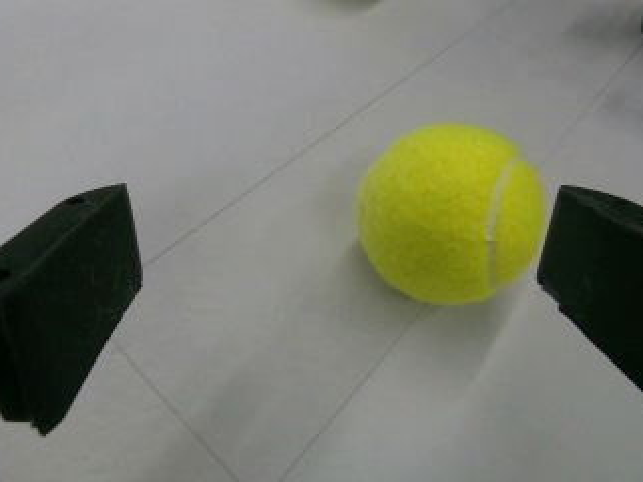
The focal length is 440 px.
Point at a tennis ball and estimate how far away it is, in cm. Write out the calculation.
Location: (449, 197)
Edge pixels: (356, 214), (541, 214)
Apparent size = 541 - 356 = 185 px
True size ≈ 6.1 cm
Distance from the camera = focal length × true size / apparent size = 440 × 6.1 / 185 = 14.5 cm
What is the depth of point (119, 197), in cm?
8.7
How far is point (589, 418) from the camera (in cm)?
16.3
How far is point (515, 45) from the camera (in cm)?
29.8
